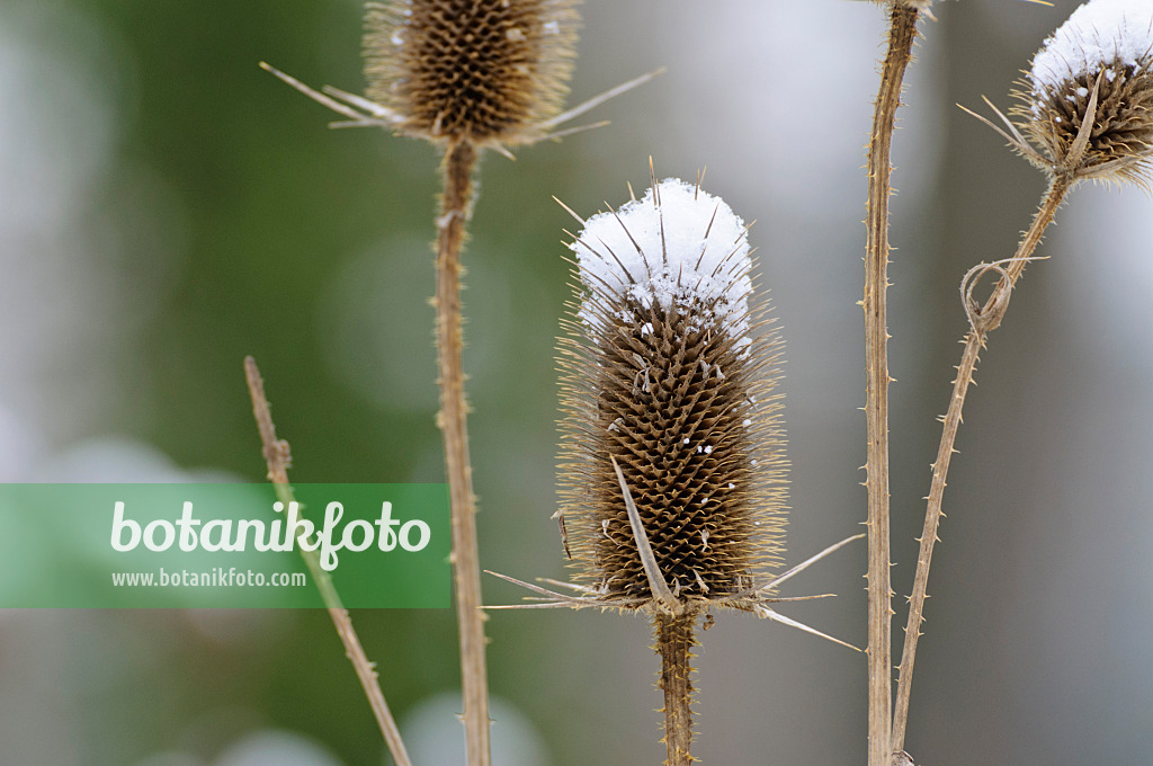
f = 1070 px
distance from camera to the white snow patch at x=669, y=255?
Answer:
The white snow patch at x=669, y=255 sits about 17.8 cm away.
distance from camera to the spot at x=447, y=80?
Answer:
The spot at x=447, y=80 sits about 14.3 cm away.
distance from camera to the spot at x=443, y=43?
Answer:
The spot at x=443, y=43 sits about 14.8 cm away.
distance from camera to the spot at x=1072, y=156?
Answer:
The spot at x=1072, y=156 sits about 16.5 cm away.
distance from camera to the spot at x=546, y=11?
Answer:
The spot at x=546, y=11 sits about 15.1 cm away.
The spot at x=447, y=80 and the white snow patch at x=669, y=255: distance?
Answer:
Approximately 5.1 cm.
